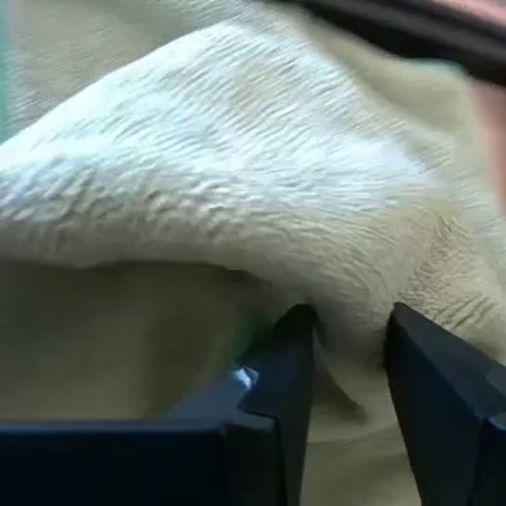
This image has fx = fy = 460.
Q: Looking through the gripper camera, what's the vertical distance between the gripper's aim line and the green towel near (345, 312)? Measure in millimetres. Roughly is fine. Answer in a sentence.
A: Jog 8 millimetres up.
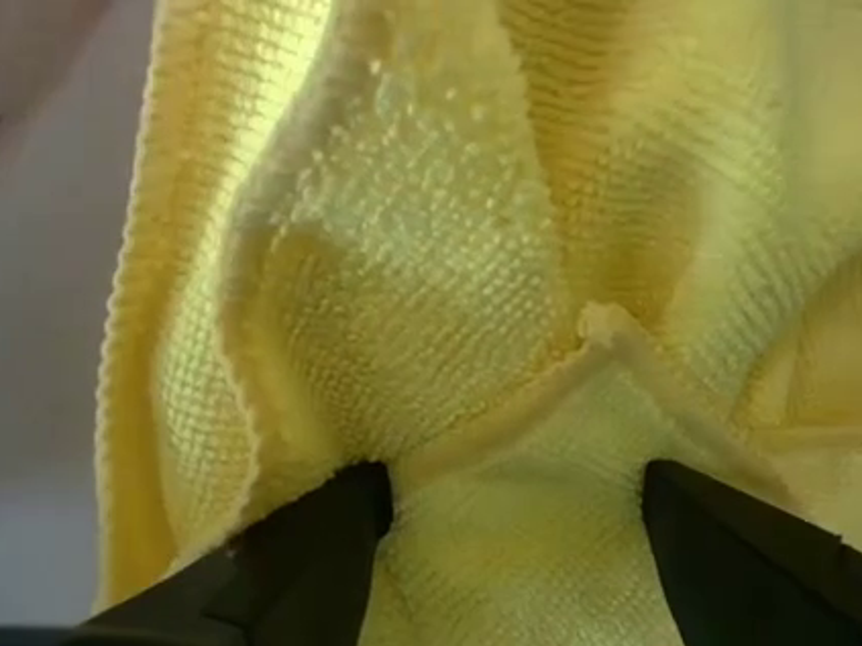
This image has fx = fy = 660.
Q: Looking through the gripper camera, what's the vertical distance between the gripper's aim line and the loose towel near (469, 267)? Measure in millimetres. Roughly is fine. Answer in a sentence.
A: Jog 39 millimetres up.
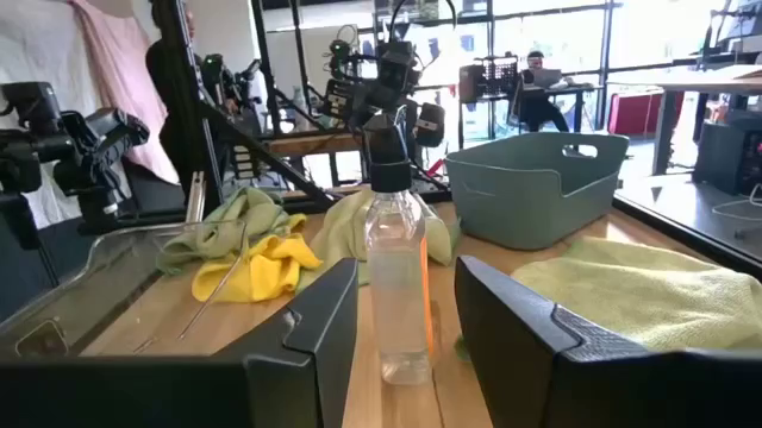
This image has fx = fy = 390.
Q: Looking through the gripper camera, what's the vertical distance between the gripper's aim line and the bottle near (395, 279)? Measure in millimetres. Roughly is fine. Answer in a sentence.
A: Jog 91 millimetres down.
